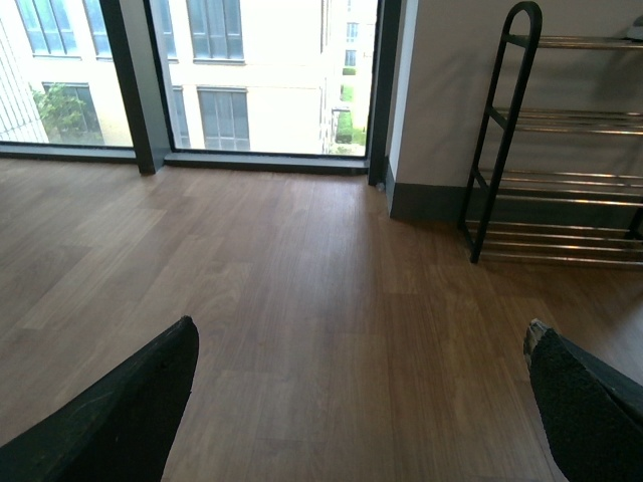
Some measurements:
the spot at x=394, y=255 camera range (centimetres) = 105.5
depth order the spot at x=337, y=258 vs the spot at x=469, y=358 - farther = spot at x=337, y=258
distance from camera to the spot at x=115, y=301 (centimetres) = 88.4
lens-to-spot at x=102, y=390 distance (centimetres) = 7.2
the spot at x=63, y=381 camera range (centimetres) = 71.4
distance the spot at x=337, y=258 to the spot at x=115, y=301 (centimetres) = 52.9
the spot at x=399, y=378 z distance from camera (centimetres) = 72.2
